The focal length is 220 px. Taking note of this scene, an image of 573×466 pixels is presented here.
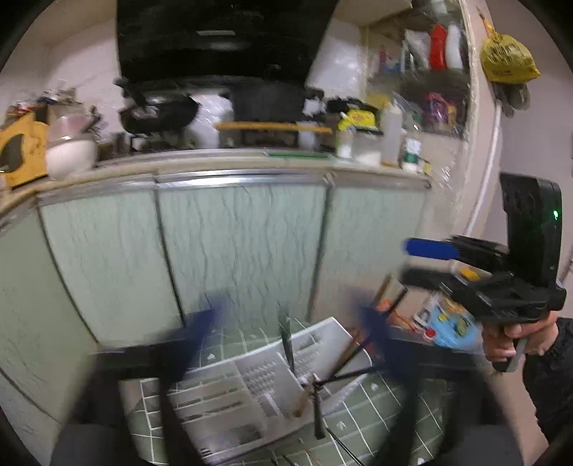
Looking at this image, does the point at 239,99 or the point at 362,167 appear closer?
the point at 362,167

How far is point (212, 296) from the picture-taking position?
2.104ft

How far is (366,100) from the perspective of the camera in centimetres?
99.3

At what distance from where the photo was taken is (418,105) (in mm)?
715

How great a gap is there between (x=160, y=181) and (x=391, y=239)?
753 millimetres

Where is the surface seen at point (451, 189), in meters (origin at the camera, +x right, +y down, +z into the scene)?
(0.556, -0.166, 0.577)

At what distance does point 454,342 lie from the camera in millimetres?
607

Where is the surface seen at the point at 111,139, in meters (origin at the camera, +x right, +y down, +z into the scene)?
(-0.681, -0.386, 0.588)

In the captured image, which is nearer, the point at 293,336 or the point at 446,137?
the point at 293,336

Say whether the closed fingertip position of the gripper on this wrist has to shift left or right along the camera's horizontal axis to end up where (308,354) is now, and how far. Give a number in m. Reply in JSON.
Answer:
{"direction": "right", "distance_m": 0.031}

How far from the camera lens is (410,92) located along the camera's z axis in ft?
2.373

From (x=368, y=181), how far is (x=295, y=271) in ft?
1.158

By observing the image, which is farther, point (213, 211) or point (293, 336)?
point (213, 211)

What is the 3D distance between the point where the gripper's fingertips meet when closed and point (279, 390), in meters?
0.213

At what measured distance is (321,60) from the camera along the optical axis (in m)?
0.870

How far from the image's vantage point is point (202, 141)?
36.64 inches

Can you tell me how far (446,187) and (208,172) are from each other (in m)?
0.747

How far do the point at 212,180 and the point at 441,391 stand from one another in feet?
2.310

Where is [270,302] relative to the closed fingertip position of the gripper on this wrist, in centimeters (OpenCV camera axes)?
(-5.4, 18.1, 58.8)

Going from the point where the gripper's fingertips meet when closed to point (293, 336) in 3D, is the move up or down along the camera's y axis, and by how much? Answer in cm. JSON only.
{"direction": "down", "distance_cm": 7.8}

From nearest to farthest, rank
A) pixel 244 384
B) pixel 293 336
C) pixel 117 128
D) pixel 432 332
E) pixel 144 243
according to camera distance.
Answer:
1. pixel 244 384
2. pixel 293 336
3. pixel 144 243
4. pixel 432 332
5. pixel 117 128

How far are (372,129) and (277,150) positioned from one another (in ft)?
1.028

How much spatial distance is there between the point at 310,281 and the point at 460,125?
2.547 ft

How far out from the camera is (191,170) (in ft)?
1.539

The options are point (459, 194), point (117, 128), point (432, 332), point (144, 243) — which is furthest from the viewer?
point (117, 128)

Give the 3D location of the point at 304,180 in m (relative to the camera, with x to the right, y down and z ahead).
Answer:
(0.045, -0.151, 0.557)

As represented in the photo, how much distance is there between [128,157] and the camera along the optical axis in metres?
0.490
